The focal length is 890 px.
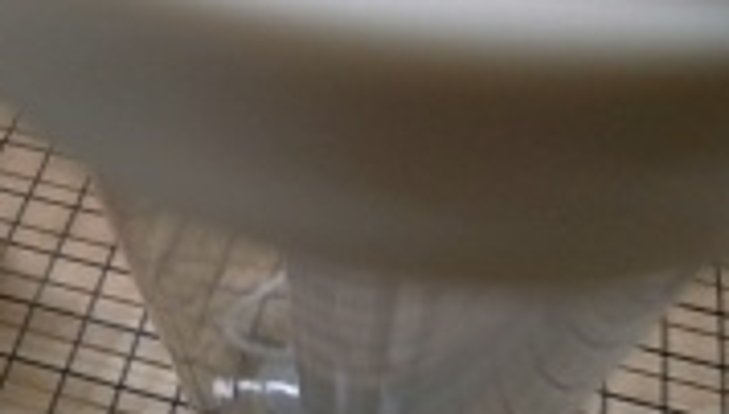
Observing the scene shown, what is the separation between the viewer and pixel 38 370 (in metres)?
0.205

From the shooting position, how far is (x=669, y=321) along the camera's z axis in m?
0.213

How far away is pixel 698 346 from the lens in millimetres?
211

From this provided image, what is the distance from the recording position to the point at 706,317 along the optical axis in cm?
21.4

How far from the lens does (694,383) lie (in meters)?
0.207

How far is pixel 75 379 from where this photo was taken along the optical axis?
205mm

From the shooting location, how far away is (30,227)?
222 millimetres
